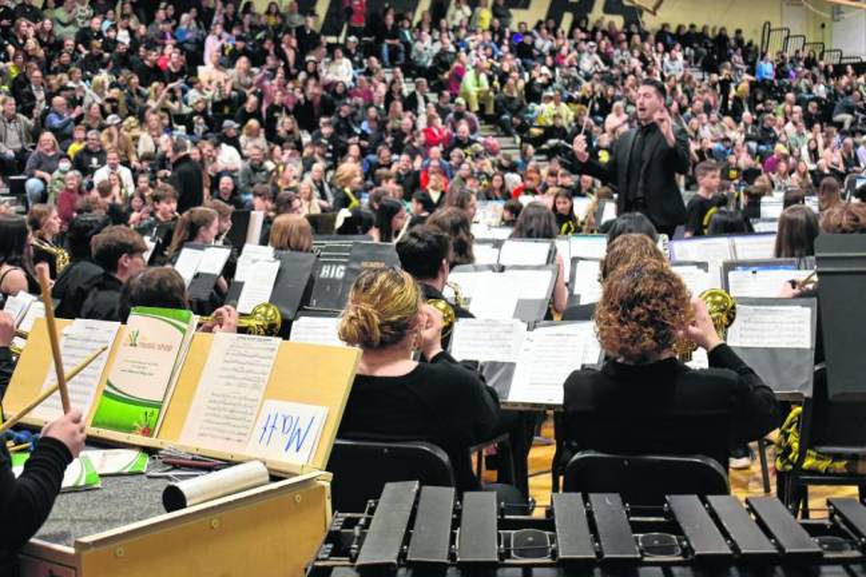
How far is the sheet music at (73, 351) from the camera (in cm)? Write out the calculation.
Opposite edges: (86, 319), (49, 421)
Real size ≈ 34.5 cm
Apparent size = sqrt((86 - 49)^2 + (421 - 319)^2) = 109 px
Focal length ≈ 1100 px
Distance = focal length * real size / apparent size = 1100 * 34.5 / 109 = 348.2 cm
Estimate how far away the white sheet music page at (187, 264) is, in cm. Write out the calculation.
Opposite edges: (201, 249), (186, 286)
Real size ≈ 26.3 cm
Apparent size = sqrt((201 - 186)^2 + (286 - 249)^2) = 40 px
Distance = focal length * real size / apparent size = 1100 * 26.3 / 40 = 723.2 cm
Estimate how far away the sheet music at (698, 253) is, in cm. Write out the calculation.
Opposite edges: (671, 256), (734, 256)
Real size ≈ 35.5 cm
Apparent size = 734 - 671 = 63 px
Distance = focal length * real size / apparent size = 1100 * 35.5 / 63 = 619.8 cm
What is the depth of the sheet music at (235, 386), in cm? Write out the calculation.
Opposite edges: (249, 335), (210, 450)
Real size ≈ 34.1 cm
Apparent size = sqrt((249 - 210)^2 + (450 - 335)^2) = 121 px
Distance = focal length * real size / apparent size = 1100 * 34.1 / 121 = 310.0 cm
